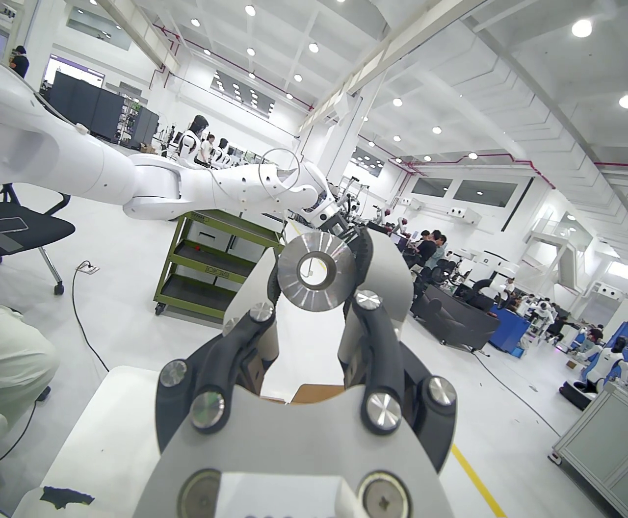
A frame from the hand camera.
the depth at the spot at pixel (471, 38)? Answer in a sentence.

In camera coordinates, the spot at pixel (471, 38) has a depth of 2.76 meters.

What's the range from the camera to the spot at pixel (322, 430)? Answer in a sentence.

The depth of the spot at pixel (322, 430) is 0.06 meters.

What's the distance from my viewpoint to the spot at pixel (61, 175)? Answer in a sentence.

Looking through the camera, the spot at pixel (61, 175) is about 0.28 meters away.

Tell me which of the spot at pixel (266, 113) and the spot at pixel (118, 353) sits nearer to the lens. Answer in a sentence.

Looking at the spot at pixel (266, 113) and the spot at pixel (118, 353), what sits nearer the lens is the spot at pixel (118, 353).

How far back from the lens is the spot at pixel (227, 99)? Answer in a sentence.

From the viewpoint of this photo, the spot at pixel (227, 99) is 7.20 meters away.

